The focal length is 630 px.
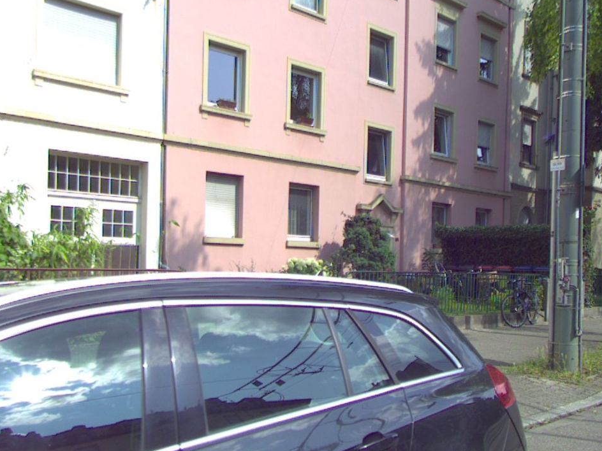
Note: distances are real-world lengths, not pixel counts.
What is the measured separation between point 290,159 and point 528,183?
13455 mm

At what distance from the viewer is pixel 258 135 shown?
56.3ft

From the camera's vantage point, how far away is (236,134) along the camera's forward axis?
54.6 ft

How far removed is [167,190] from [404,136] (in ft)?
31.4

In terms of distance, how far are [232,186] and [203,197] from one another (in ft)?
3.77

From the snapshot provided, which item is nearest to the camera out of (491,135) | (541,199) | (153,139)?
(153,139)

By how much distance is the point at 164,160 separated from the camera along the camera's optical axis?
15.1m

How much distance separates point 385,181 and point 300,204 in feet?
11.4

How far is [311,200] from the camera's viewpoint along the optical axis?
61.7ft

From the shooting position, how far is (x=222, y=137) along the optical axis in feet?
53.5

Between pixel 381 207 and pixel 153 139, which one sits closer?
pixel 153 139

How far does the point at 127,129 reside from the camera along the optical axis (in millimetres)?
14293

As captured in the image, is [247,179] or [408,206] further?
[408,206]

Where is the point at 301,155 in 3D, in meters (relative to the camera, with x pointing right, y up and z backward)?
(0.00, 1.90, -18.10)

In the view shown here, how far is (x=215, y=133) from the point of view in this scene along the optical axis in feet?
52.9

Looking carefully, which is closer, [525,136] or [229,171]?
[229,171]

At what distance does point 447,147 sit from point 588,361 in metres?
15.6

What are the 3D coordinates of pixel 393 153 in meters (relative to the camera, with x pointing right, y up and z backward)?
(2.99, 2.24, -21.28)

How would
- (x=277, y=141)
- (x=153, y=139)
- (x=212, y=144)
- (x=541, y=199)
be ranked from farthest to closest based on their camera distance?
1. (x=541, y=199)
2. (x=277, y=141)
3. (x=212, y=144)
4. (x=153, y=139)

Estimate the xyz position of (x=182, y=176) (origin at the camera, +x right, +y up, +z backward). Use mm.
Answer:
(-2911, 1141, -15403)

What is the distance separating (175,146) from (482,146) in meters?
16.0

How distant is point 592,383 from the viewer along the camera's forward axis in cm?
830

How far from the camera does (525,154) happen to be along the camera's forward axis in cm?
3000
